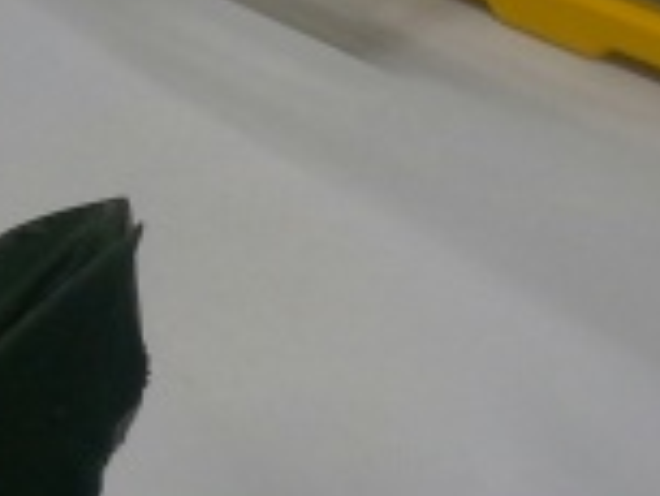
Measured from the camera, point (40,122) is 355 millimeters away.
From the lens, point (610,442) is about 233 millimeters away.
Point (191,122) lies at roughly 351 millimeters from the camera.
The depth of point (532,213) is 302 millimeters.
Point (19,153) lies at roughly 342 millimeters from the camera.
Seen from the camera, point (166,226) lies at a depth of 308 millimeters.
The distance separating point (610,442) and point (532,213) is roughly 92 millimeters.
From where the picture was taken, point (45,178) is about 330 millimeters away.
